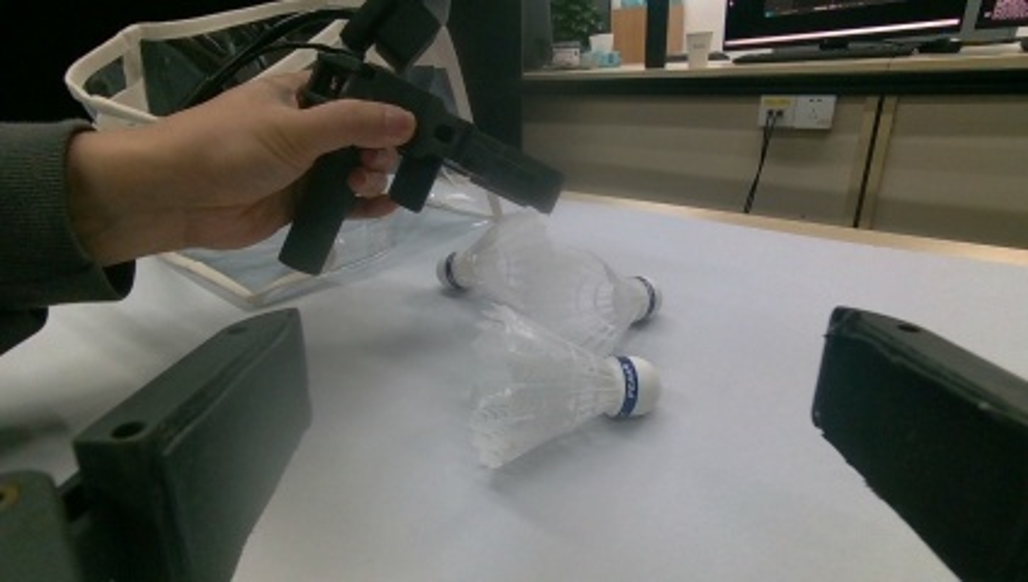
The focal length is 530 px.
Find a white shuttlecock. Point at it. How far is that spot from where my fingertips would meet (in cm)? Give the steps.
Where the fingertips would meet: pixel (554, 330), depth ≈ 11.2 cm
White shuttlecock: pixel (551, 280), depth ≈ 29.8 cm
Forward = object depth − fingertip depth = 29.8 − 11.2 = 18.6 cm
Right of the fingertips ≈ 1.3 cm
Down from the fingertips ≈ -1.5 cm
Total distance = √(forward² + right² + down²) = √(18.6² + 1.3² + (-1.5)²) = 18.7 cm
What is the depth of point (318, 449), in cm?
22.4
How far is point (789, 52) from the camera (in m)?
1.555
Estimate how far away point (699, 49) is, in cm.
150.3
